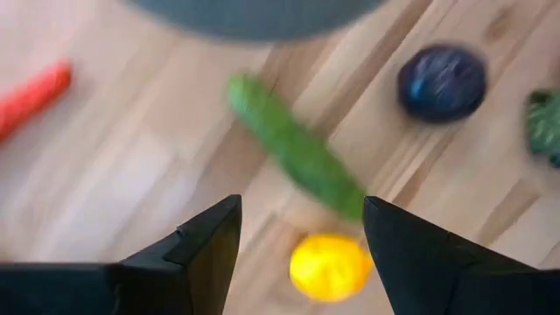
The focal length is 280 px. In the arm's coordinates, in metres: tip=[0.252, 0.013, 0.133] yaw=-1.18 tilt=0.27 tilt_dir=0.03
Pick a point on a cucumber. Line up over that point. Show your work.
Cucumber: pixel (297, 157)
Where the gripper would land: (279, 168)
Offset right in the image ≈ 0.014 m
Offset up in the image ≈ 0.010 m
Image right, in the arm's axes = (cos(yaw), sin(yaw)) = (cos(-1.18), sin(-1.18)) = (0.381, -0.925)
Image up, in the arm's axes = (-sin(yaw), cos(yaw)) = (0.925, 0.381)
Move = offset right × image right + offset up × image up = 0.014 × (0.381, -0.925) + 0.010 × (0.925, 0.381) = (0.015, -0.009) m
Goal = tip + move = (0.252, 0.013) + (0.015, -0.009) = (0.267, 0.004) m
Length of the move = √(0.015² + (-0.009)²) = 0.017 m
Lined up before moving (within 0.02 m)? 0.017 < 0.02, so yes
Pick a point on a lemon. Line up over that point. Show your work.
Lemon: pixel (328, 264)
Where the gripper would land: (279, 168)
Offset right in the image ≈ 0.037 m
Offset up in the image ≈ -0.077 m
Image right, in the arm's axes = (cos(yaw), sin(yaw)) = (cos(-1.18), sin(-1.18)) = (0.381, -0.925)
Image up, in the arm's axes = (-sin(yaw), cos(yaw)) = (0.925, 0.381)
Move = offset right × image right + offset up × image up = 0.037 × (0.381, -0.925) + (-0.077) × (0.925, 0.381) = (-0.057, -0.064) m
Goal = tip + move = (0.252, 0.013) + (-0.057, -0.064) = (0.195, -0.051) m
Length of the move = √((-0.057)² + (-0.064)²) = 0.086 m
Lined up before moving (within 0.02 m)? 0.086 ≥ 0.02, so no
